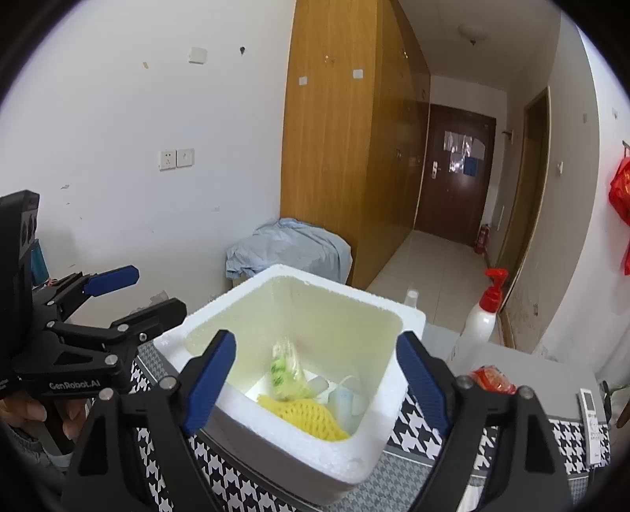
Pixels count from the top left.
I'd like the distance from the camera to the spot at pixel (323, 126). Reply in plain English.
I'd estimate 1.24 m.

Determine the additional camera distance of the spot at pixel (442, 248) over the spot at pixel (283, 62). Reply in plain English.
About 1.87 m further away.

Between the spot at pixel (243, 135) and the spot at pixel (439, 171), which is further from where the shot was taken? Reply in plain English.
The spot at pixel (439, 171) is more distant.

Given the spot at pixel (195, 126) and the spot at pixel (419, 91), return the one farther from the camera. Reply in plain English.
The spot at pixel (419, 91), I'd say.

